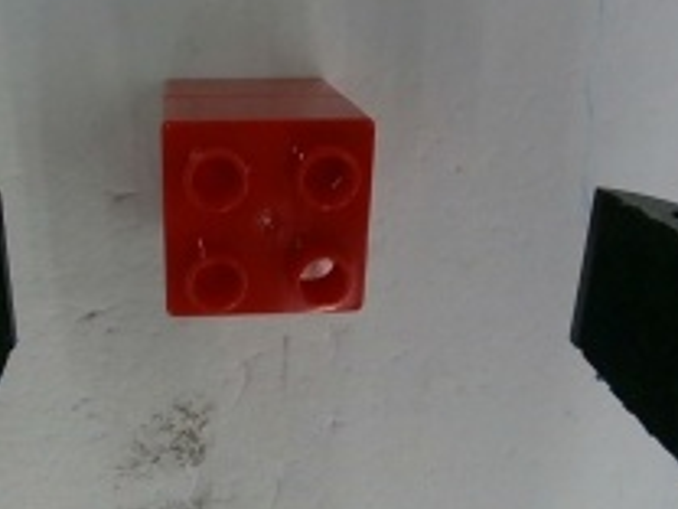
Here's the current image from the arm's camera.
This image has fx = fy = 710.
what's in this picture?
a red toy block with four round studs sits on a scuffed white surface between two black gripper jaws.
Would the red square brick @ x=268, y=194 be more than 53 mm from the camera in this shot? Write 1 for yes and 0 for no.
1
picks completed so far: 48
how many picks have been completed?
48 picks have been completed so far.
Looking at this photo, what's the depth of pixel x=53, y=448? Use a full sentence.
In this image, the depth of pixel x=53, y=448 is roughly 155 mm.
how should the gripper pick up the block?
center the jaws over it and close them gently on two opposite sides.
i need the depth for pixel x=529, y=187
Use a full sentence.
The depth of pixel x=529, y=187 is 155 mm.
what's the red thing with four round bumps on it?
a toy building block
